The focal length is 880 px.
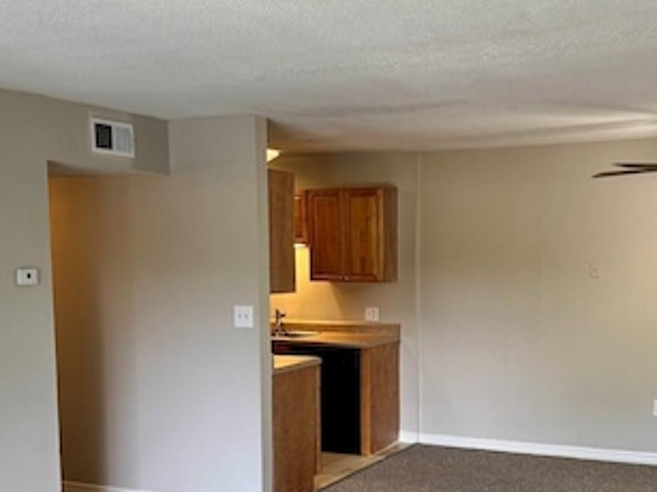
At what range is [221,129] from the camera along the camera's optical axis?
196 inches

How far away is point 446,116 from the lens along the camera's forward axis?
4922mm

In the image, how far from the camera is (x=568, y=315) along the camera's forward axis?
622 cm

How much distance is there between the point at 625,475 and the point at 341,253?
2.68m

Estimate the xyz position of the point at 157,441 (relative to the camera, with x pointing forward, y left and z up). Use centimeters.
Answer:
(515, 100, -115)

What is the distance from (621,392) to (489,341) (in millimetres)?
1051

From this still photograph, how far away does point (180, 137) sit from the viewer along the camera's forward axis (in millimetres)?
5095

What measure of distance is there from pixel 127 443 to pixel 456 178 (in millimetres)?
3094

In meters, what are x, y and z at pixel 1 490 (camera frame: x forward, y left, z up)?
(4.11, 1.52, -1.15)

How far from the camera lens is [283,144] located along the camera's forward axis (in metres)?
6.19

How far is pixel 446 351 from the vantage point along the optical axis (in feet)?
22.0

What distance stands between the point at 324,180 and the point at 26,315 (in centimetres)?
330

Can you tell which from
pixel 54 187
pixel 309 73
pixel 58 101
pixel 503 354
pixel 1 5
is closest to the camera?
pixel 1 5

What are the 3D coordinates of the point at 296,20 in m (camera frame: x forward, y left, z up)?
(2.89, 0.09, 0.70)

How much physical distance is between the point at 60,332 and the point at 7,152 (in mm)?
1597

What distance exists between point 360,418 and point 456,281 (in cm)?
128

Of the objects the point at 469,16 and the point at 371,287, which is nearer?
the point at 469,16

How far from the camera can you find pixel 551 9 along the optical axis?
8.95 feet

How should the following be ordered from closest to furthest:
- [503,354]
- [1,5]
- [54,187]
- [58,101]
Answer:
[1,5]
[58,101]
[54,187]
[503,354]

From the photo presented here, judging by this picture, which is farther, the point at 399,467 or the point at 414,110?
the point at 399,467

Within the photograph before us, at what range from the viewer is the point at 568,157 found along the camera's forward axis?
6222 mm

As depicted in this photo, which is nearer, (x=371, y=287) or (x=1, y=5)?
(x=1, y=5)

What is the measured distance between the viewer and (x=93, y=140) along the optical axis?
15.3 ft
